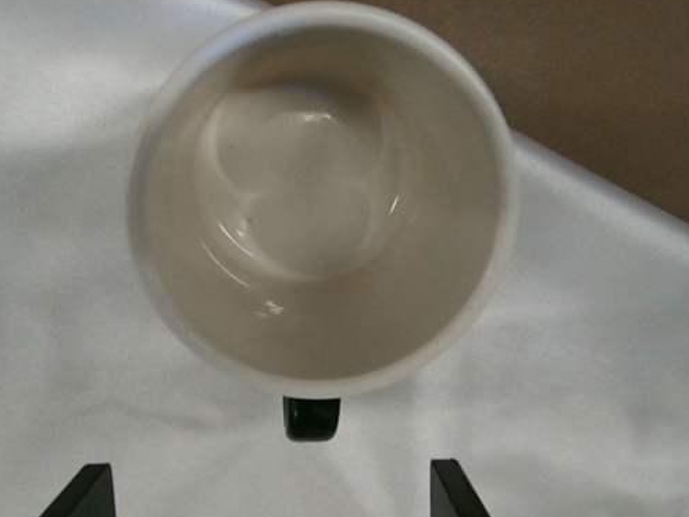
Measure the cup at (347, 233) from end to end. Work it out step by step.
True span: about 13.0 cm
Edge pixels: (204, 44), (439, 354)
Span in pixels = sqrt((439 - 204)^2 + (354 - 44)^2) = 389 px
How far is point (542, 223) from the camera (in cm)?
21.9
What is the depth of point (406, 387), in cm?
23.4
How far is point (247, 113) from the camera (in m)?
0.198
